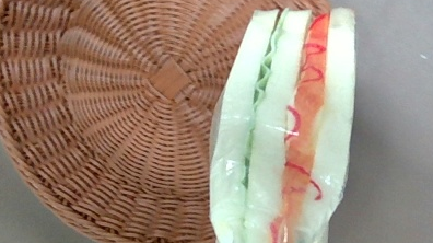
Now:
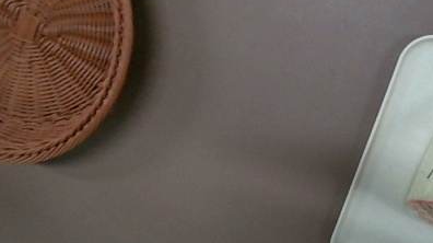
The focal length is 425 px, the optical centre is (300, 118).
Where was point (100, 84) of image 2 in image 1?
hidden
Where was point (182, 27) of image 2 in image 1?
[363, 148]
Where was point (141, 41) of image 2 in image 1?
hidden
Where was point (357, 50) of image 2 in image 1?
out of view
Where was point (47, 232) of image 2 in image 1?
out of view
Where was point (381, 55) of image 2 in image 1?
out of view
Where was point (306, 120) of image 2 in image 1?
out of view
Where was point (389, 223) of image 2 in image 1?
out of view
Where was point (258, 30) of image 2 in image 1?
out of view
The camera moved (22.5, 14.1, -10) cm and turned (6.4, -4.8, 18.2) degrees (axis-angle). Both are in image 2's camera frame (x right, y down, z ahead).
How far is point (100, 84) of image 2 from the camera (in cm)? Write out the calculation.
Same point in image 1: hidden, so can't triangulate
Depth ≈ 46.8 cm
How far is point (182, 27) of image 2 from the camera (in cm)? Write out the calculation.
Same point in image 1: (363, 148)
Lens distortion: small
Corrected for the turn = (363, 148) rotated by (-6.4, 4.8, -18.2) degrees = (414, 169)
Disparity in x = 414 - 182 = 232 px
Pixels from centre = 414 - 300 = 114 px
Depth = (focal length * move right - pixels from centre * move ahead) / disparity = (425 * 22.5 - 114 * (-10)) / 232 = (9562.5 - (-1140)) / 232 = 10702.5 / 232 = 46.1 cm
